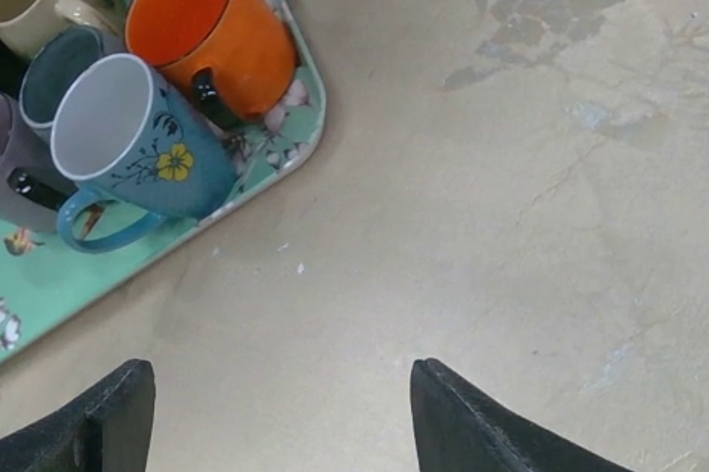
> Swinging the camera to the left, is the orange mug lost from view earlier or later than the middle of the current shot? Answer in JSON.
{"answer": "later"}
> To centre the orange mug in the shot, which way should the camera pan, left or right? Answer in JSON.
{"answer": "left"}
